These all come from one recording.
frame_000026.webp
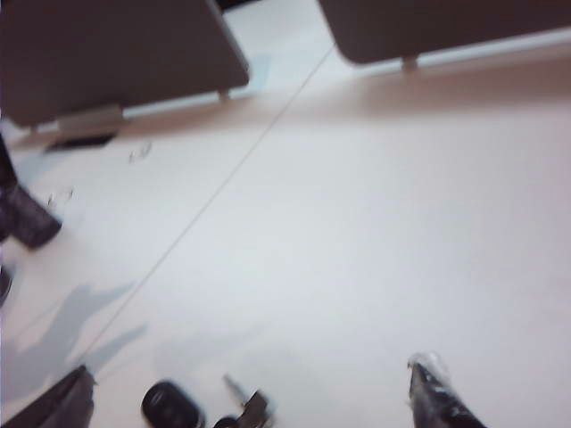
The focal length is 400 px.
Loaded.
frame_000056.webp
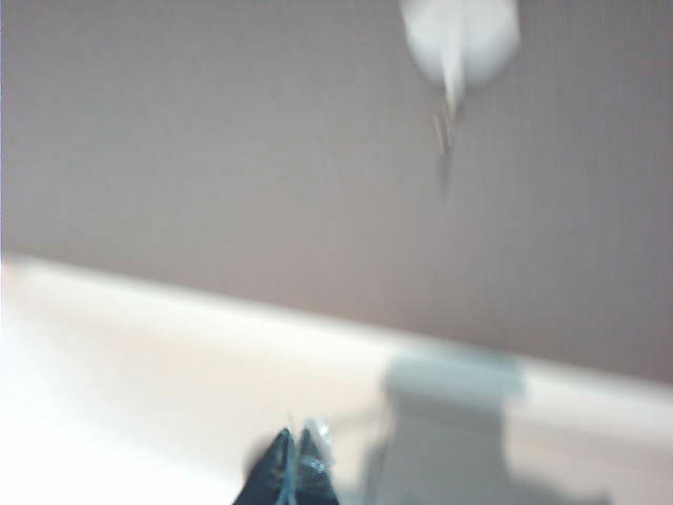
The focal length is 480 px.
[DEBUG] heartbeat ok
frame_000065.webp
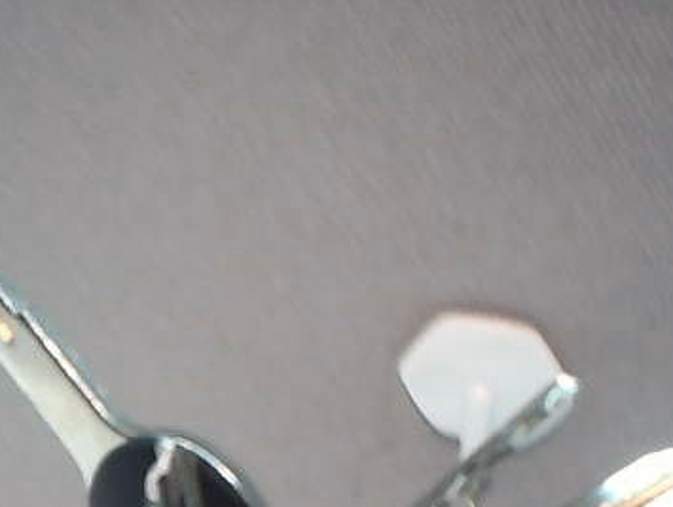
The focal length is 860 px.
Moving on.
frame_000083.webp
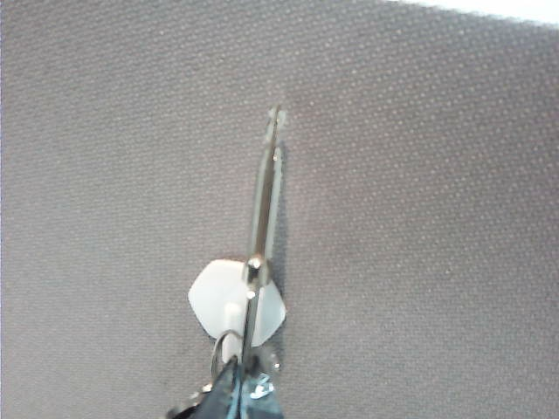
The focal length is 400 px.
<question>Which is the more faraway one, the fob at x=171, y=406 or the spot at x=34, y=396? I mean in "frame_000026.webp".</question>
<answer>the spot at x=34, y=396</answer>
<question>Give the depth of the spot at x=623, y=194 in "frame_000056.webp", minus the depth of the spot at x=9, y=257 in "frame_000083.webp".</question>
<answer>2.9 centimetres</answer>
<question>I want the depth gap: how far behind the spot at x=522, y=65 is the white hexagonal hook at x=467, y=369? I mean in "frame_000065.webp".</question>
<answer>roughly 3.2 centimetres</answer>
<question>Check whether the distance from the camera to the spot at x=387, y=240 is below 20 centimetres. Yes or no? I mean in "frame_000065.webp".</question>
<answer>yes</answer>
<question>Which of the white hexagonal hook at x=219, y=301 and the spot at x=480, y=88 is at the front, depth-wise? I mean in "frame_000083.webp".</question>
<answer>the spot at x=480, y=88</answer>
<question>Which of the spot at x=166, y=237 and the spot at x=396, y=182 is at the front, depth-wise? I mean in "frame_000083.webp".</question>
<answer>the spot at x=396, y=182</answer>
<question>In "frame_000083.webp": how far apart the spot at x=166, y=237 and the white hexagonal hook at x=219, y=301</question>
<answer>roughly 2.7 centimetres</answer>
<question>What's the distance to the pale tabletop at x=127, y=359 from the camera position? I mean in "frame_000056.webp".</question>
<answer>roughly 34.2 centimetres</answer>
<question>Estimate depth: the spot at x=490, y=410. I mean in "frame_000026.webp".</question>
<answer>roughly 24.8 centimetres</answer>
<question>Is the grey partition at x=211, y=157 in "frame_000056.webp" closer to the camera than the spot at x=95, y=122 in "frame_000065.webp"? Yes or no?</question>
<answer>no</answer>
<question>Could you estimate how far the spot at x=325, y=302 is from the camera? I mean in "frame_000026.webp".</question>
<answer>roughly 36.0 centimetres</answer>
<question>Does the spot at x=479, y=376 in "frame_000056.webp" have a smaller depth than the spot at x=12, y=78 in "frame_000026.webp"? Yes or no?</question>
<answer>yes</answer>
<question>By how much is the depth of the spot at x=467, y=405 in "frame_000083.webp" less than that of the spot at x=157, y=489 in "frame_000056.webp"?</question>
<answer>16.7 centimetres</answer>
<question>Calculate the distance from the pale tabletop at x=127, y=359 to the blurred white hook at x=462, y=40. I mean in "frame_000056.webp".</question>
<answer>roughly 30.9 centimetres</answer>
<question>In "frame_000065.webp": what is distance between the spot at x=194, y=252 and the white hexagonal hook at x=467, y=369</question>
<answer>roughly 5.8 centimetres</answer>
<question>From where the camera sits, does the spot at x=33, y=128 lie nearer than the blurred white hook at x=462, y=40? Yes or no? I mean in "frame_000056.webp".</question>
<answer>no</answer>
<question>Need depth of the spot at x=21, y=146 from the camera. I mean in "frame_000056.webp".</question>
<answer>roughly 23.8 centimetres</answer>
